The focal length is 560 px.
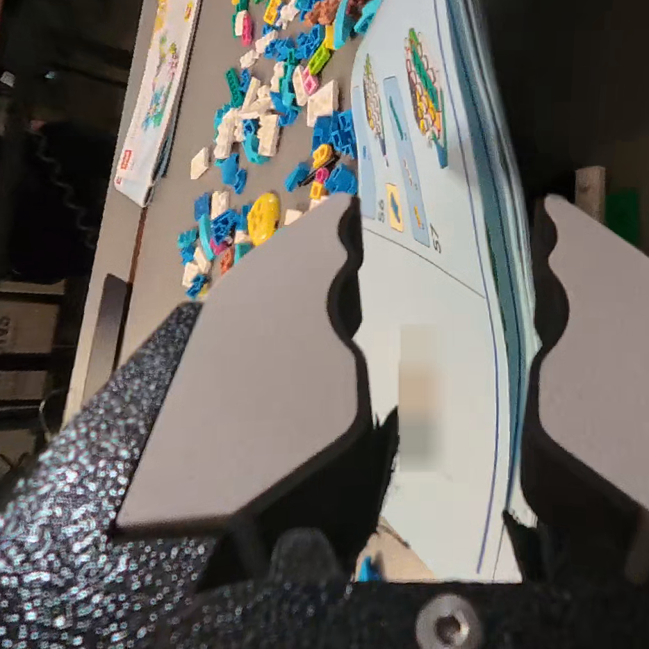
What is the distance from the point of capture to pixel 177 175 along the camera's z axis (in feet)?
1.586

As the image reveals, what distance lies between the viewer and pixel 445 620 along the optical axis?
5.5 cm

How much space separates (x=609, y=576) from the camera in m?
0.058

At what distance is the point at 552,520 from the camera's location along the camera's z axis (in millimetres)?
75

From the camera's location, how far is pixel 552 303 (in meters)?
0.092

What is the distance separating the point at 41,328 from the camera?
6.636 ft

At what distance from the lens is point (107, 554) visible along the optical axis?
69 millimetres

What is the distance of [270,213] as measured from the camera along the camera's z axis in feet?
1.050
